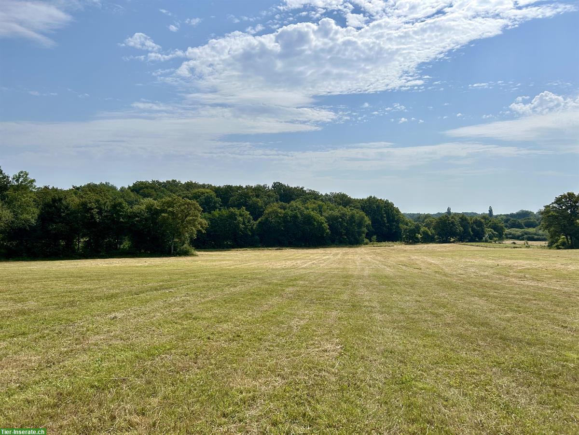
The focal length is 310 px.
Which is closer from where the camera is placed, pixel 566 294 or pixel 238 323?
pixel 238 323

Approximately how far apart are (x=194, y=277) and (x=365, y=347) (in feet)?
46.5

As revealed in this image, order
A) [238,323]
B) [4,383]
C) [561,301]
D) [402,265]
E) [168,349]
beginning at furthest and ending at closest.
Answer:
[402,265] → [561,301] → [238,323] → [168,349] → [4,383]

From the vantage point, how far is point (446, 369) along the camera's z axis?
6.83 metres

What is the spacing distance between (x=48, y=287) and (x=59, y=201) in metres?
47.1

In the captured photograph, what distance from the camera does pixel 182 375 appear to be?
245 inches

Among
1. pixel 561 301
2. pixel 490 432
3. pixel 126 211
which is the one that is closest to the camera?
pixel 490 432

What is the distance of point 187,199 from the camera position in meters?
62.1

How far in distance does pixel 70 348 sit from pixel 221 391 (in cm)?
422

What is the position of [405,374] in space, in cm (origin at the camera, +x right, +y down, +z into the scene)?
(246, 334, 658)

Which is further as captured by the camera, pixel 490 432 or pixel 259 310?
pixel 259 310

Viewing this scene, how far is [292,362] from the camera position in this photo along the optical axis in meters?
7.01

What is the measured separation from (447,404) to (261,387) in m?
3.34

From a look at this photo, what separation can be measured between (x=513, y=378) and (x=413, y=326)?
3.75m

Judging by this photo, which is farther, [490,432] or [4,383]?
[4,383]

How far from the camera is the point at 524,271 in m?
27.2

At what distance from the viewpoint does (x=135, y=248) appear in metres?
60.2

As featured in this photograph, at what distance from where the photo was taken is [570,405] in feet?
17.9

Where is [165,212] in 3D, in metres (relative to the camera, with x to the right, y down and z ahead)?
(-24.26, -0.99, 60.66)

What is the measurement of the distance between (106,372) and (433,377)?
6657 mm

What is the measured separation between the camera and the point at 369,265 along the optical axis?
3650cm

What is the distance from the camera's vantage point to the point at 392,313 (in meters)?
11.7

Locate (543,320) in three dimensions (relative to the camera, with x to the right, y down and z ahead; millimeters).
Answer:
(8948, 3611, 10898)
